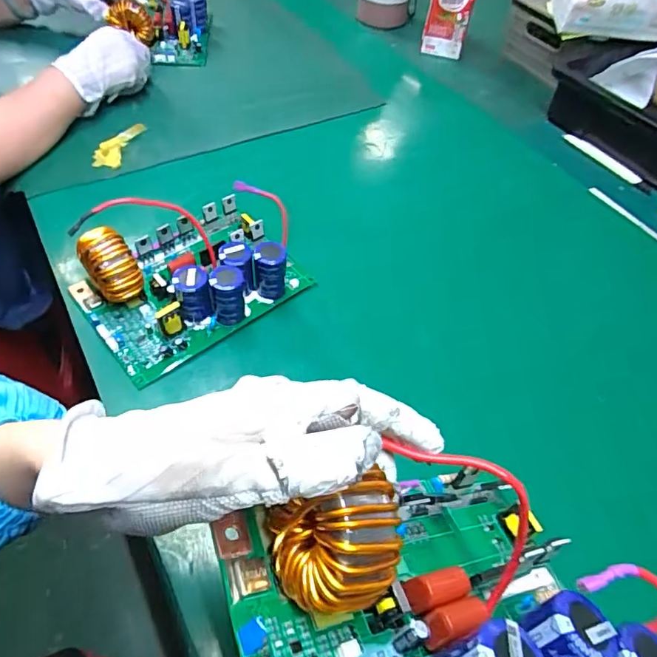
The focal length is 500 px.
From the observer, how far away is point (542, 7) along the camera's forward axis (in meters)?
0.76

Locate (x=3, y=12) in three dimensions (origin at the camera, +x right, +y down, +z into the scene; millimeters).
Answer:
(-519, -505, 766)

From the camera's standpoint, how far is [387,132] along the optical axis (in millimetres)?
722

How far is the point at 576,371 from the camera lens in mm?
657

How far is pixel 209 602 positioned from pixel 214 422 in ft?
0.65

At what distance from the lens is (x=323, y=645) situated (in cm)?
21.3

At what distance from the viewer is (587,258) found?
0.64m

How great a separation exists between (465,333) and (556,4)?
0.49 metres

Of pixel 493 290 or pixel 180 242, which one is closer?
pixel 180 242

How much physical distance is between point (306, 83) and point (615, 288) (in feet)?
1.65

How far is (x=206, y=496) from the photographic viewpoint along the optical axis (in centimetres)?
18.1

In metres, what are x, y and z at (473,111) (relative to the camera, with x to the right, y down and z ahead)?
(0.206, -0.310, 0.712)

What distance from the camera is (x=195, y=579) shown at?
1.115ft

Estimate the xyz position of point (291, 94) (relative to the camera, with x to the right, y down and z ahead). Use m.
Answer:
(-0.054, -0.339, 0.712)

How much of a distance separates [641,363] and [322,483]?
580 millimetres

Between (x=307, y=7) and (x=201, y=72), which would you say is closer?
(x=201, y=72)

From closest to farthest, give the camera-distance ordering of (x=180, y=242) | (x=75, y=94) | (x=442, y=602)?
(x=442, y=602), (x=180, y=242), (x=75, y=94)

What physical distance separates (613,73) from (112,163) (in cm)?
70.8

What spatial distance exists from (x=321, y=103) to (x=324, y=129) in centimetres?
3.8

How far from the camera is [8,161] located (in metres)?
0.54

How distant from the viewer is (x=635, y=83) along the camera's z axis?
78.1 cm

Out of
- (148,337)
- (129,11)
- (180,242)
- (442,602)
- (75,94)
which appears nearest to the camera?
(442,602)

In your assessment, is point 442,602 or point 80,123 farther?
point 80,123
